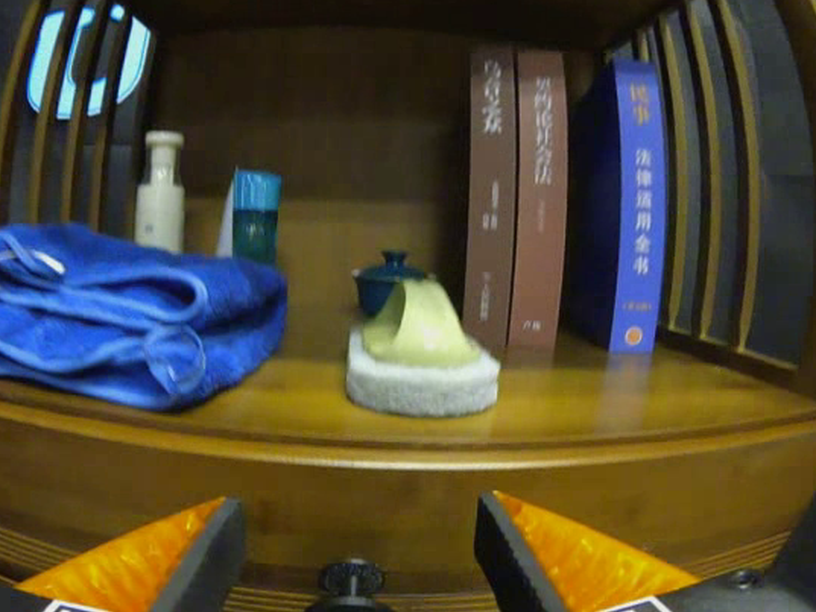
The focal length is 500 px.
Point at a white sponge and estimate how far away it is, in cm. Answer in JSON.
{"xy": [394, 388], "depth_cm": 21.0}
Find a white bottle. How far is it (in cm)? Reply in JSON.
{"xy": [158, 195], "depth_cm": 38.2}
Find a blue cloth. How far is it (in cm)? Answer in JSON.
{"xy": [98, 316], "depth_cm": 19.8}
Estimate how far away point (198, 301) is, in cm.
21.2
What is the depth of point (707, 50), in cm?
29.0
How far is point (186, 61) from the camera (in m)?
0.485
